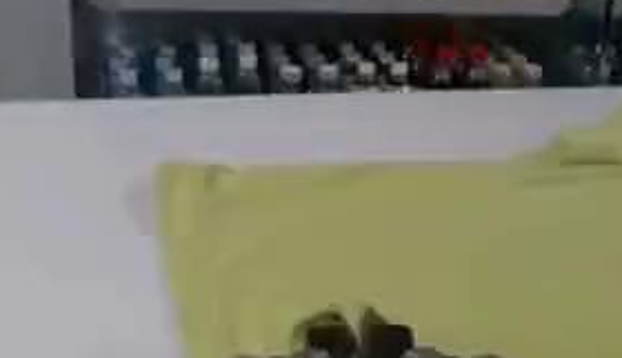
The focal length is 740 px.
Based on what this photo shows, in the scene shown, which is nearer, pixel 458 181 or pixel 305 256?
pixel 305 256

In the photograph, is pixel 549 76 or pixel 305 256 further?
pixel 549 76

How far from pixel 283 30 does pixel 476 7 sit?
1.266ft

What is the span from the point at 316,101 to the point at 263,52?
913 millimetres

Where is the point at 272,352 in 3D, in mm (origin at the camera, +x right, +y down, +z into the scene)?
(-16, 69, 296)

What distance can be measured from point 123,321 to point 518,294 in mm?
179

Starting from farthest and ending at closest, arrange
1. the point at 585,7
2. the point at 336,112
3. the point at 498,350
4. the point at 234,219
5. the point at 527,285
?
1. the point at 585,7
2. the point at 336,112
3. the point at 234,219
4. the point at 527,285
5. the point at 498,350

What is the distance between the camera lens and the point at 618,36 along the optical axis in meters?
1.378

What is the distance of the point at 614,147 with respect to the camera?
0.516 metres

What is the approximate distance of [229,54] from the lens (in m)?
1.367

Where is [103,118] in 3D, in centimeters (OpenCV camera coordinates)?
(-14.2, -4.1, 50.2)

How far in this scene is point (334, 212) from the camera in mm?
404

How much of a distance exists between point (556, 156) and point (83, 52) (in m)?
0.840

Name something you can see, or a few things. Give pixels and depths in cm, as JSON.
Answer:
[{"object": "T-shirt", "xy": [600, 250], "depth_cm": 38.8}]

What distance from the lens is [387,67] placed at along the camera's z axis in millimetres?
1406

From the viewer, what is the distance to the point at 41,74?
176.5cm

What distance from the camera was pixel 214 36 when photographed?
1427 millimetres

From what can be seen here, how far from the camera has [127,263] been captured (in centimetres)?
34.4
